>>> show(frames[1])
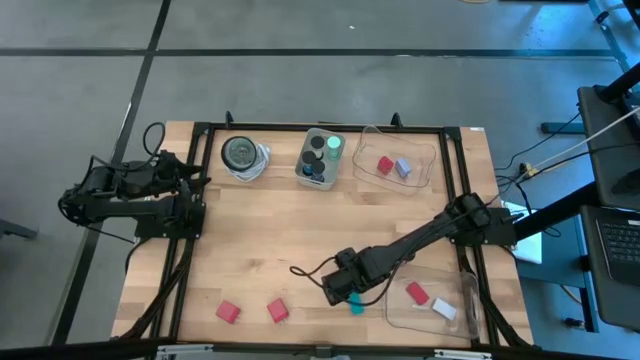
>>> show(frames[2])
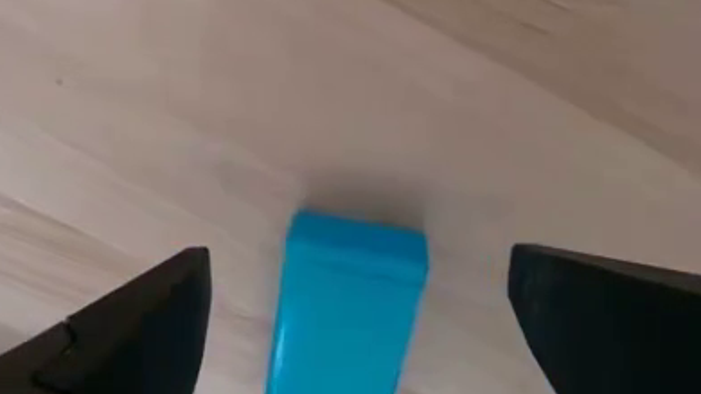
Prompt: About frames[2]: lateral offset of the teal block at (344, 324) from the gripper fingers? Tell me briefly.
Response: Estimate: 0.3 centimetres to the left.

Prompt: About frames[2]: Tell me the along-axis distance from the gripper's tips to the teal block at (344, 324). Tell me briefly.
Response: Looks like 2.9 centimetres.

